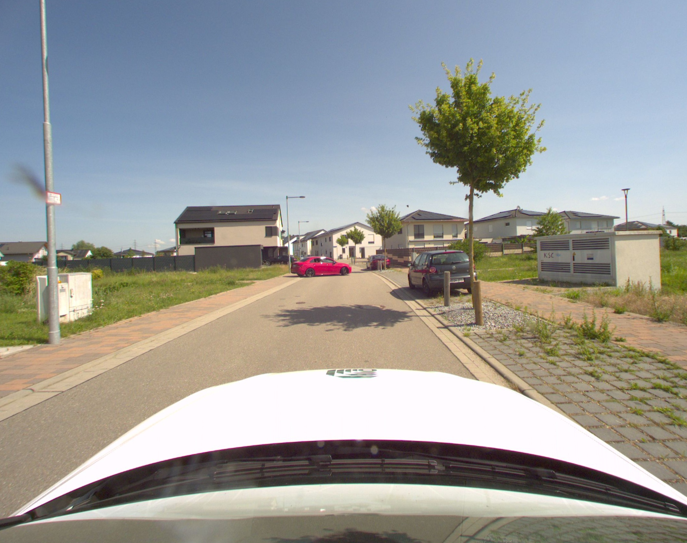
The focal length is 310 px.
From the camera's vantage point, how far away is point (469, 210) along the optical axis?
7005mm

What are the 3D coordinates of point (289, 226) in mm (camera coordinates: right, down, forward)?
(-4633, -3790, 26174)

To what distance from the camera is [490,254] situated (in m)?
26.9

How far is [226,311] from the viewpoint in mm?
8494

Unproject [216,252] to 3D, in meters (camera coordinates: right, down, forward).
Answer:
(-16.37, -2.51, 40.16)

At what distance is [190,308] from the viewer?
28.8 feet

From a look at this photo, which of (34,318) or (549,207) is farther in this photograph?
(549,207)

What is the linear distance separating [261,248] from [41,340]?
36.7 metres

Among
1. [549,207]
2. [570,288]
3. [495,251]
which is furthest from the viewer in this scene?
[495,251]

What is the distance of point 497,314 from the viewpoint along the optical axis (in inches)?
253

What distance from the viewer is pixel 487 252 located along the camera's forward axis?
27.4 metres

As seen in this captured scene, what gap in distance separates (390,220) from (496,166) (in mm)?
19517

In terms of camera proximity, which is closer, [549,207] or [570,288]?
[570,288]

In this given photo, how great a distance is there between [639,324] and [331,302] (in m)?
6.91

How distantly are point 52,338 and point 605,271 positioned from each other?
562 inches

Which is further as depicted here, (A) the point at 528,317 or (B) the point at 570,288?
(B) the point at 570,288

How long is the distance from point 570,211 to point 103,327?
71.0 metres

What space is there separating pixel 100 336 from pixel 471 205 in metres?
8.03

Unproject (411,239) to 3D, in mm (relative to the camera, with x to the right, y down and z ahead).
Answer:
(10143, -4767, 45811)

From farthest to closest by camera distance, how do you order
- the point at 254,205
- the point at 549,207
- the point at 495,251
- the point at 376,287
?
the point at 254,205, the point at 495,251, the point at 549,207, the point at 376,287

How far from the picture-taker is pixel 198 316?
25.3 ft

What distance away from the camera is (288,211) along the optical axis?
26.1 meters

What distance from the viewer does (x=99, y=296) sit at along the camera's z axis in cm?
912
